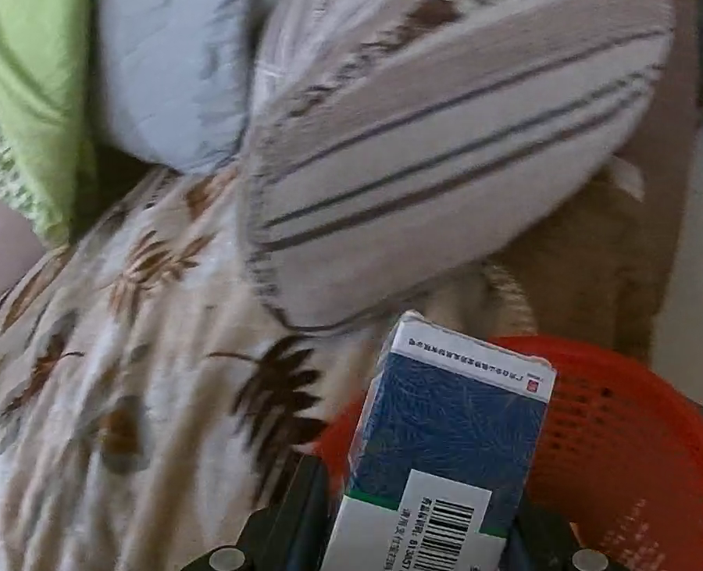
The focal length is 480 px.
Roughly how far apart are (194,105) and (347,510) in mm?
582

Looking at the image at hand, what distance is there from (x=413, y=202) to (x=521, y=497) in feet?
0.531

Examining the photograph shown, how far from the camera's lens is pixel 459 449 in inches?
3.41

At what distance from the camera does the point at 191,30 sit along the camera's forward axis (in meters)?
0.487

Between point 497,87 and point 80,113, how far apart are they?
1.970 ft

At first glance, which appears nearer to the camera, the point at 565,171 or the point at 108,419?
the point at 565,171

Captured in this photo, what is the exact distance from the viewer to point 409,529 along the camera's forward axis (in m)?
0.083

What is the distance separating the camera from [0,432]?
0.376 m

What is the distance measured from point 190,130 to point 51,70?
0.229 m

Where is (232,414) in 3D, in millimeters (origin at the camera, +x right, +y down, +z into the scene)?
(-75, 78, 284)

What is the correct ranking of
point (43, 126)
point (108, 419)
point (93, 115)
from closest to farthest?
point (108, 419), point (43, 126), point (93, 115)

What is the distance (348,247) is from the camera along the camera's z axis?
24.1 centimetres

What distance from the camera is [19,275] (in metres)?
0.707

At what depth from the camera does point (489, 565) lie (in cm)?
8.0

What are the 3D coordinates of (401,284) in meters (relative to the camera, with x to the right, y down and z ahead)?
(0.027, 0.000, 0.262)

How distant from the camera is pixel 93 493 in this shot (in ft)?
0.850

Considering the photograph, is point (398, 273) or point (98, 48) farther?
point (98, 48)

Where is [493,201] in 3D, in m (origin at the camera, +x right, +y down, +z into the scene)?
(0.071, -0.044, 0.235)

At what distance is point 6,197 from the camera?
632 mm

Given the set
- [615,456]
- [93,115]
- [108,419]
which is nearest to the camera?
[615,456]

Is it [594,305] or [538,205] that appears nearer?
[538,205]

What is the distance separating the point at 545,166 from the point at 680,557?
0.675 ft
